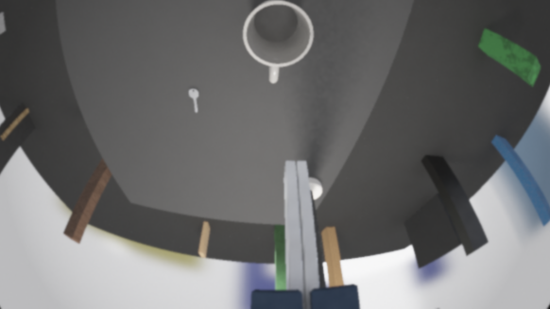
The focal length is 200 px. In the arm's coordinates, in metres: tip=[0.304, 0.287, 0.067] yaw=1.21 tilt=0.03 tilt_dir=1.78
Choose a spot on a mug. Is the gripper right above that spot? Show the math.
Mug: pixel (276, 33)
Going straight down, the gripper lands at: (281, 64)
Offset right in the image ≈ -0.002 m
Offset up in the image ≈ 0.014 m
Image right, in the arm's axes = (cos(yaw), sin(yaw)) = (cos(1.21), sin(1.21)) = (0.353, 0.936)
Image up, in the arm's axes = (-sin(yaw), cos(yaw)) = (-0.936, 0.353)
Move = offset right · image right + offset up · image up = -0.002 · (0.353, 0.936) + 0.014 · (-0.936, 0.353) = (-0.014, 0.003) m
New position = tip + move = (0.304, 0.287) + (-0.014, 0.003) = (0.290, 0.290) m
Length of the move = √((-0.014)² + 0.003²) = 0.014 m
Lined up (within 0.02 m)? 0.014 < 0.02, so yes
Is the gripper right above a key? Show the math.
Key: pixel (194, 95)
Going straight down, the gripper lands at: (281, 64)
Offset right in the image ≈ -0.147 m
Offset up in the image ≈ -0.090 m
Image right, in the arm's axes = (cos(yaw), sin(yaw)) = (cos(1.21), sin(1.21)) = (0.353, 0.936)
Image up, in the arm's axes = (-sin(yaw), cos(yaw)) = (-0.936, 0.353)
Move = offset right · image right + offset up · image up = -0.147 · (0.353, 0.936) + (-0.090) · (-0.936, 0.353) = (0.032, -0.169) m
New position = tip + move = (0.304, 0.287) + (0.032, -0.169) = (0.336, 0.118) m
Length of the move = √(0.032² + (-0.169)²) = 0.172 m
Lined up (within 0.02 m)? 0.172 ≥ 0.02, so no
